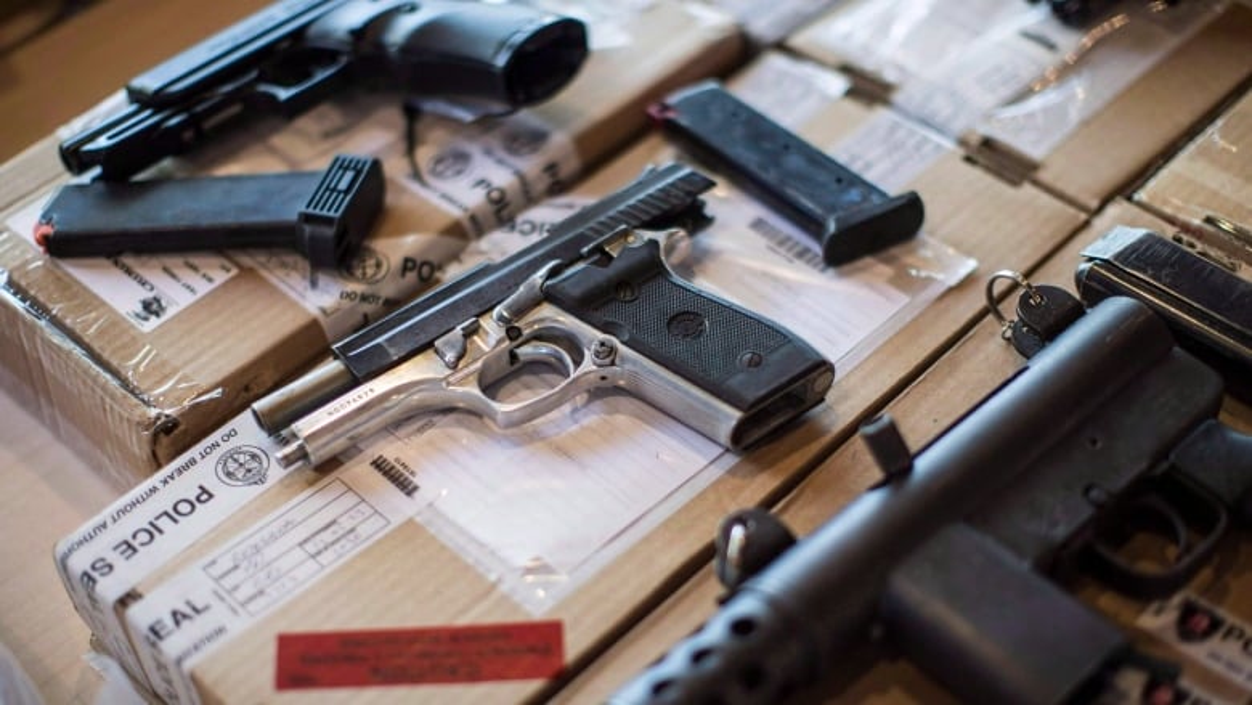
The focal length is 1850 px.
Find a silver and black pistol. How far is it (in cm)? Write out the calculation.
Pixel: (570, 333)
Endpoints: (257, 405), (811, 347)
Size in pixels = sqrt((811 - 257)^2 + (405 - 347)^2) = 557 px
Real size ≈ 20.7 cm
Distance = focal length * real size / size in pixels = 1850 * 20.7 / 557 = 68.8 cm
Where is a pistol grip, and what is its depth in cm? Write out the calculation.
Pixel: (699, 339)
Endpoints: (573, 268), (814, 403)
Size in pixels = sqrt((814 - 573)^2 + (403 - 268)^2) = 276 px
Real size ≈ 10.1 cm
Distance = focal length * real size / size in pixels = 1850 * 10.1 / 276 = 67.7 cm
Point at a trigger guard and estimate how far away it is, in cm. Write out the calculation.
Pixel: (1170, 530)
Endpoints: (1098, 575), (1222, 509)
Size in pixels = sqrt((1222 - 1098)^2 + (575 - 509)^2) = 140 px
Real size ≈ 4.7 cm
Distance = focal length * real size / size in pixels = 1850 * 4.7 / 140 = 62.1 cm
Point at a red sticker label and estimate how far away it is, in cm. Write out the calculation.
Pixel: (421, 654)
Endpoints: (280, 664), (562, 647)
Size in pixels = sqrt((562 - 280)^2 + (664 - 647)^2) = 283 px
Real size ≈ 9.6 cm
Distance = focal length * real size / size in pixels = 1850 * 9.6 / 283 = 62.8 cm
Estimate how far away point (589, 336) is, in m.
0.688
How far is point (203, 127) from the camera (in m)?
0.802
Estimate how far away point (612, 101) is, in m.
0.822
